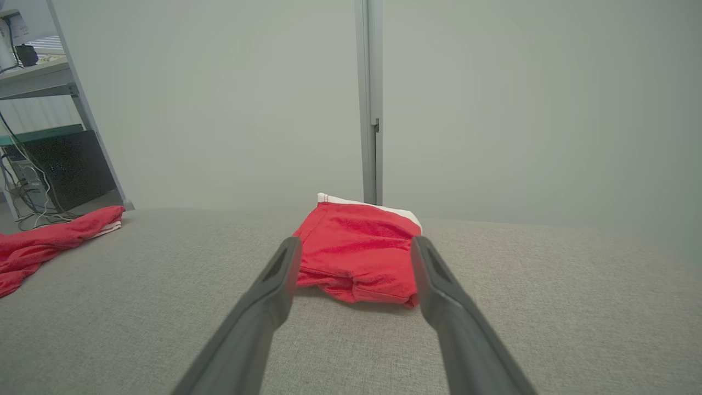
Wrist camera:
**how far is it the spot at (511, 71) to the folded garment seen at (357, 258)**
~23.4 in.

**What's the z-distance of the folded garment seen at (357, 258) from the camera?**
~10.9 in.

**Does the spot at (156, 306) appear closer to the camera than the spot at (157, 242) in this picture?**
Yes.

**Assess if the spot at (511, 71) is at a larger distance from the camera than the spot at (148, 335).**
Yes.

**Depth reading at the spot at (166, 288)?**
~12.2 in.

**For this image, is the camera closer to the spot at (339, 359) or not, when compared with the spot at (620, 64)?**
Yes.

